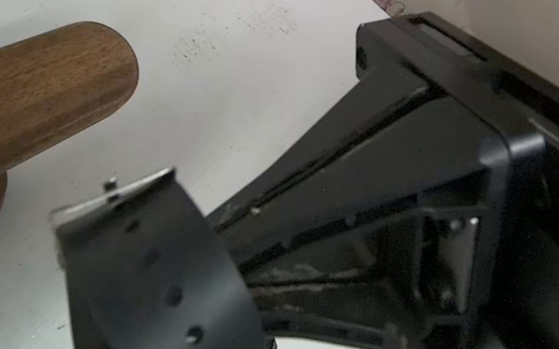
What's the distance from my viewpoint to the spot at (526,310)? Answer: I'd estimate 12 centimetres.
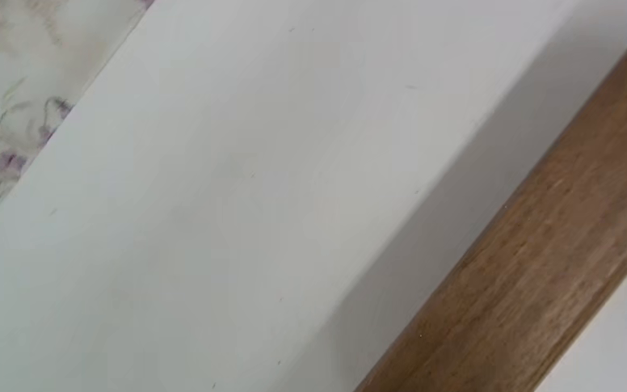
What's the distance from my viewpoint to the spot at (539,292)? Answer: I'd estimate 19 centimetres.
